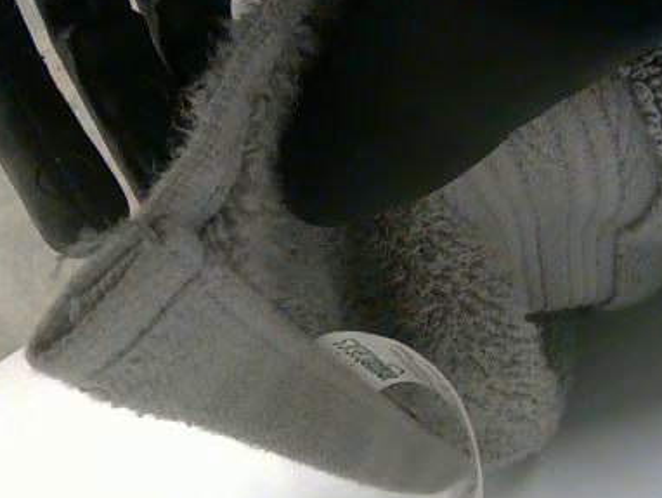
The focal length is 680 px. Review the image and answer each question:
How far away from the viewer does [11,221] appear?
612 mm

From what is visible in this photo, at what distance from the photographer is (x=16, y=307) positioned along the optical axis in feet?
2.071

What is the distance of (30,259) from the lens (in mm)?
625

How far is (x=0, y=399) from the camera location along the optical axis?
21.45 inches

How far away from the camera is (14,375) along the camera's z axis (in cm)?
57.9

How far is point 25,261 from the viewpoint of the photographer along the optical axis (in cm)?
62.4

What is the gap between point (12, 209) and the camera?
2.001 feet
